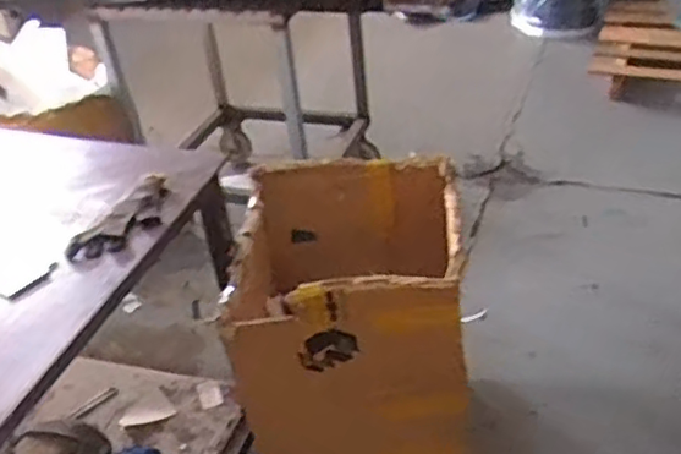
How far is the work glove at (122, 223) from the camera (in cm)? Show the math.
Edges: (67, 260), (166, 178)
Actual span ≈ 21.0 cm
Span in the image = sqrt((166 - 67)^2 + (260 - 178)^2) = 129 px
Focal length ≈ 770 px
Depth = focal length * actual span / span in the image = 770 * 21.0 / 129 = 125.3 cm
